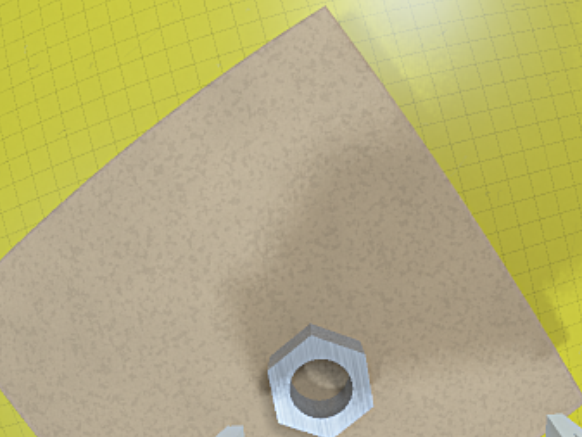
distance from camera to the box at (235, 277): 15.4 cm
the spot at (567, 94) z distance from camera: 19.0 cm
the nut at (327, 410) range from camera: 14.7 cm
